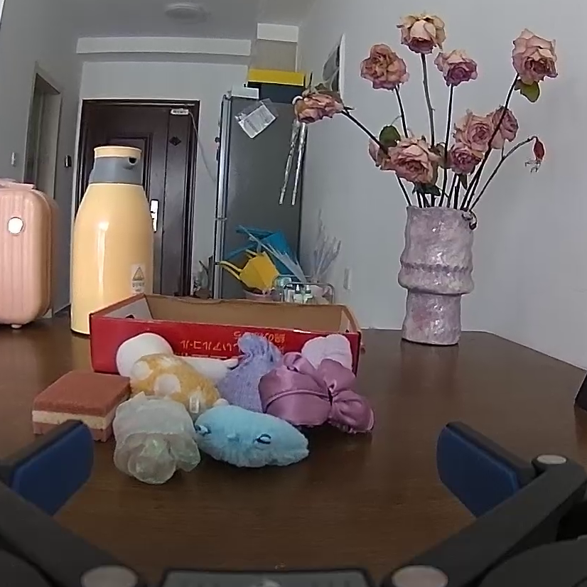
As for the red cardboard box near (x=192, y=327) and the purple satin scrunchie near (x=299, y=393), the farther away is the red cardboard box.
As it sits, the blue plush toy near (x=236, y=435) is 4.2cm tall.
